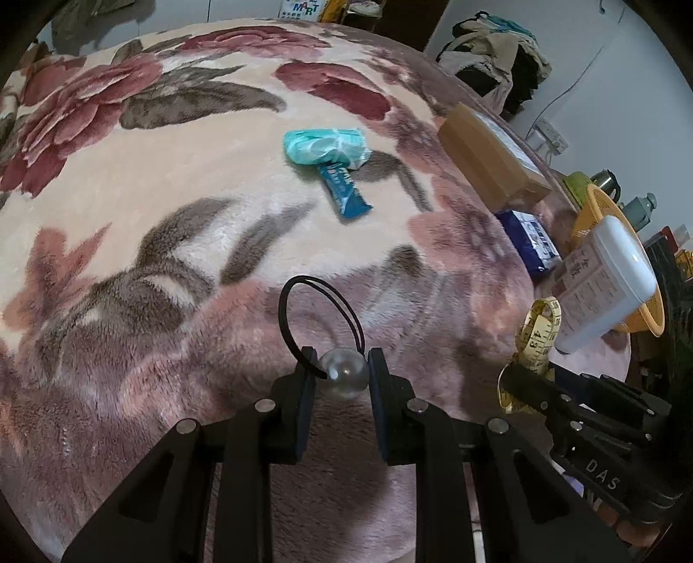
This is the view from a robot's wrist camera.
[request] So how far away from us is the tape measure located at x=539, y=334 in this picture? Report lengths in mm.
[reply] around 121 mm
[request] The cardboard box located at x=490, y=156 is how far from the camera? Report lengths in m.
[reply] around 0.286 m
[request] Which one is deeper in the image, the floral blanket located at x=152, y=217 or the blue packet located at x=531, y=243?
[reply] the blue packet
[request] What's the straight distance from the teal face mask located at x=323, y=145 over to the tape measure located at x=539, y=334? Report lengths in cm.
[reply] around 22.2 cm
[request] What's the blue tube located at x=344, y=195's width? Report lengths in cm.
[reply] around 2.5 cm
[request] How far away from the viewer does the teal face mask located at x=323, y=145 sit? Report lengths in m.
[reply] around 0.215 m
